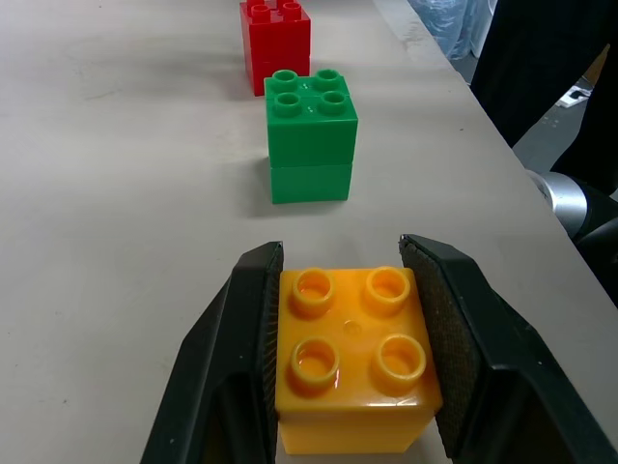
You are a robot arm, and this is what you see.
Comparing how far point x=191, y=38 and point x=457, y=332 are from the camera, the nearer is point x=457, y=332.
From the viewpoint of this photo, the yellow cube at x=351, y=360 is 7.7 cm away.
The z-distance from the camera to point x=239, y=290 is 7.6 cm.
